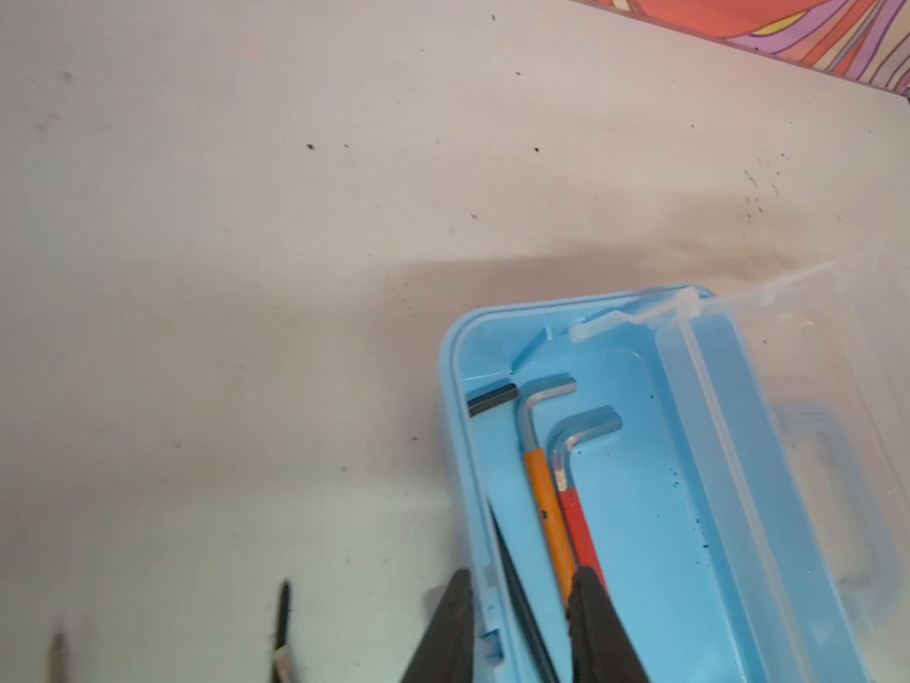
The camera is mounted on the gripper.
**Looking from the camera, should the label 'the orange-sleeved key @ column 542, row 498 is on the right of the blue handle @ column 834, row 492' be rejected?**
yes

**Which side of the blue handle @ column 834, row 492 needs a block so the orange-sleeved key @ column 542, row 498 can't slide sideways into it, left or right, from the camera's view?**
left

